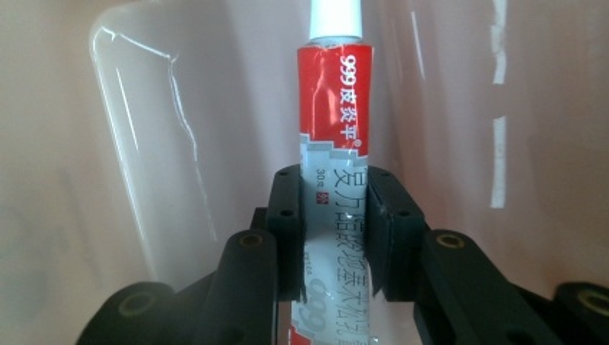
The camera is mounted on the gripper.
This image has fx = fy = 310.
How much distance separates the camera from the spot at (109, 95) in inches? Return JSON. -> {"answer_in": 6.2}
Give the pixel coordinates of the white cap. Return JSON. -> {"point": [336, 17]}
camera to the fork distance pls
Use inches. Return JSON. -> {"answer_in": null}
